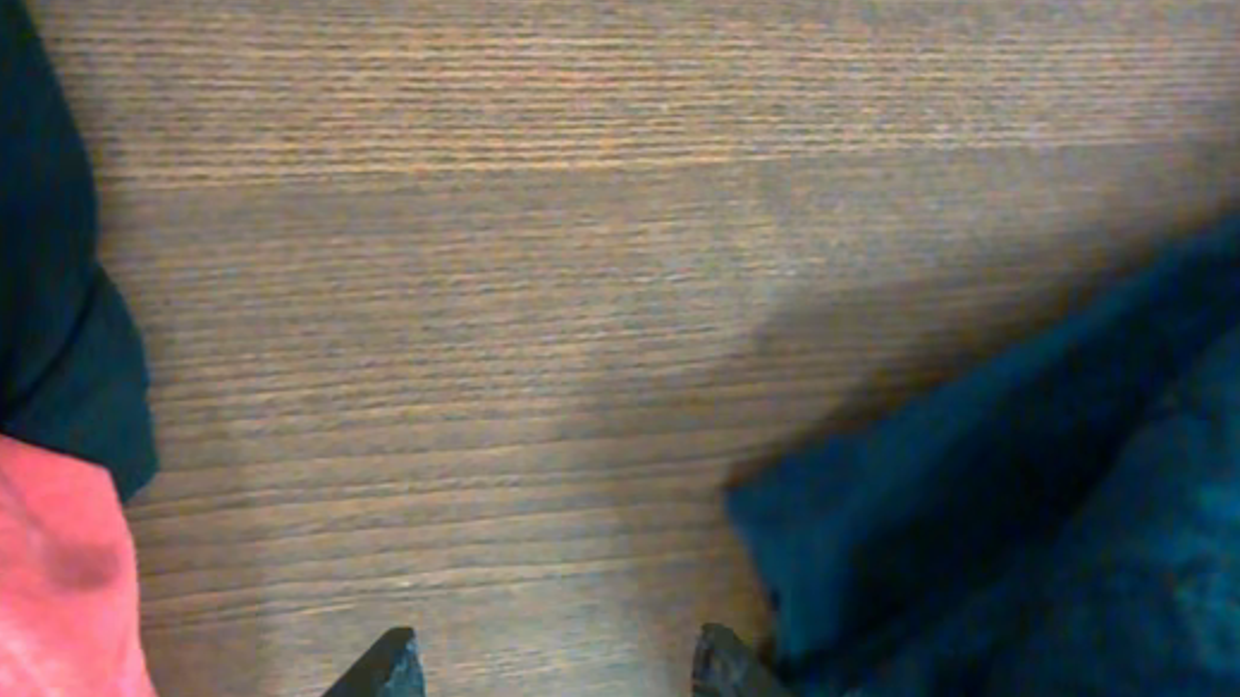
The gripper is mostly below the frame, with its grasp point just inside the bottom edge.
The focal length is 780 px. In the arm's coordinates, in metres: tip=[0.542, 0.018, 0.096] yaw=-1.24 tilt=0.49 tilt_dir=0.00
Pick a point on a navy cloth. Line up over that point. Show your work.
Navy cloth: pixel (973, 507)
Spot straight below the gripper: (487, 525)
Gap right in the picture ≈ 0.132 m
Gap up in the picture ≈ 0.003 m
Picture right, in the arm's axes = (cos(yaw), sin(yaw)) = (cos(-1.24), sin(-1.24)) = (0.325, -0.946)
Picture up, in the arm's axes = (-sin(yaw), cos(yaw)) = (0.946, 0.325)
Move = gap right × picture right + gap up × picture up = 0.132 × (0.325, -0.946) + 0.003 × (0.946, 0.325) = (0.046, -0.124) m
Target = tip + move = (0.542, 0.018) + (0.046, -0.124) = (0.588, -0.106) m
Distance to move = √(0.046² + (-0.124)²) = 0.132 m
Lined up before moving (within 0.02 m)? 0.132 ≥ 0.02, so no
